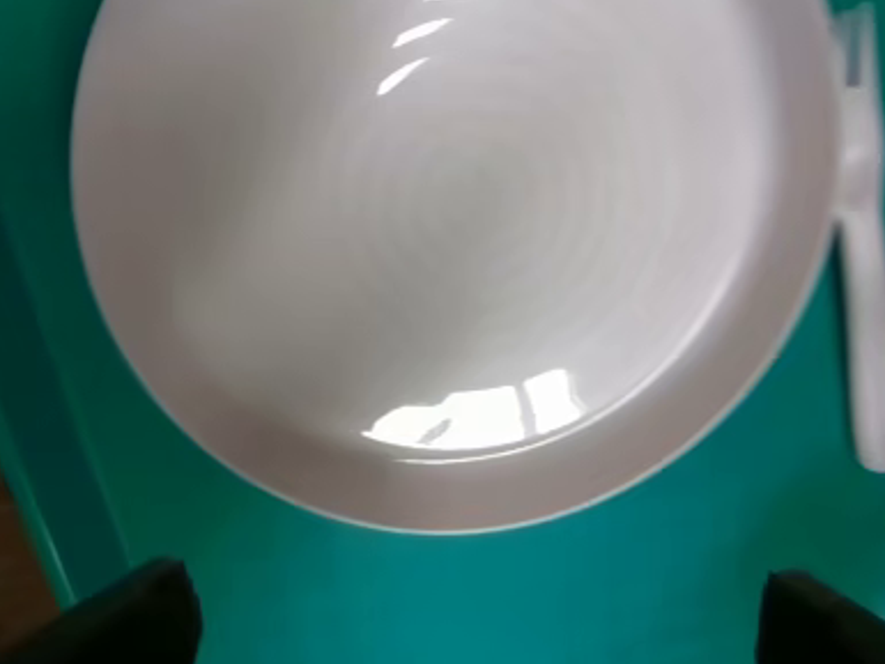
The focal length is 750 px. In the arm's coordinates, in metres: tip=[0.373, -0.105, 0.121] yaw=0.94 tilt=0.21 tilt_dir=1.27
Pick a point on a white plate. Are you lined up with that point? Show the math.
White plate: at (456, 134)
Spot straight below the gripper: (392, 294)
Gap right in the picture ≈ 0.017 m
Gap up in the picture ≈ 0.042 m
Picture right, in the arm's axes = (cos(yaw), sin(yaw)) = (cos(0.94), sin(0.94)) = (0.590, 0.808)
Picture up, in the arm's axes = (-sin(yaw), cos(yaw)) = (-0.808, 0.590)
Move = gap right × picture right + gap up × picture up = 0.017 × (0.590, 0.808) + 0.042 × (-0.808, 0.590) = (-0.024, 0.039) m
Goal = tip + move = (0.373, -0.105) + (-0.024, 0.039) = (0.349, -0.066) m
Length of the move = √((-0.024)² + 0.039²) = 0.046 m
Lined up (within 0.02 m)? 0.046 ≥ 0.02, so no
